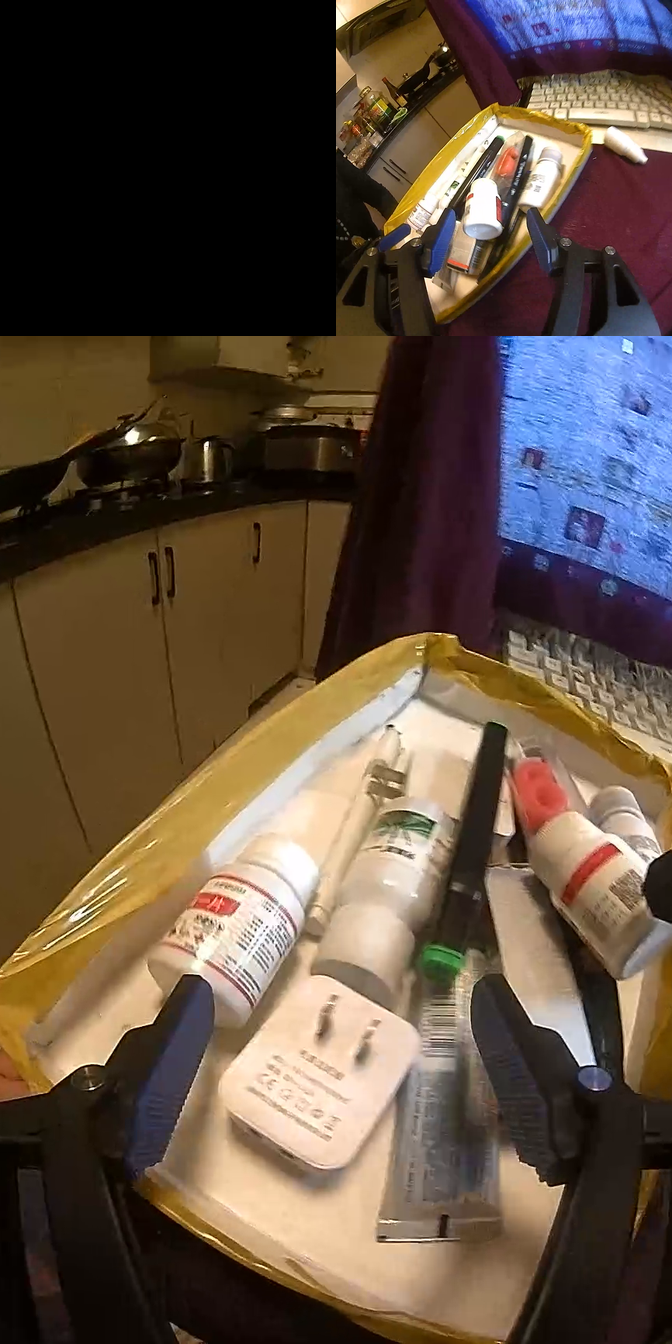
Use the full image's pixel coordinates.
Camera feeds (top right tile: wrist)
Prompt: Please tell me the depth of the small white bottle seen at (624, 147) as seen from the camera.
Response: I'd say 5.8 in.

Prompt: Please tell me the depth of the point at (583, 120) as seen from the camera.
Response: I'd say 8.1 in.

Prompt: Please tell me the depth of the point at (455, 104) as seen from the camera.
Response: I'd say 37.3 in.

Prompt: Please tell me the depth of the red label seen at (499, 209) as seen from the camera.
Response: I'd say 5.6 in.

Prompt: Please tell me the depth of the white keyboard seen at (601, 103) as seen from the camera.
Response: I'd say 7.7 in.

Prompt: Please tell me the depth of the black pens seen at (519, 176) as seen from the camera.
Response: I'd say 7.1 in.

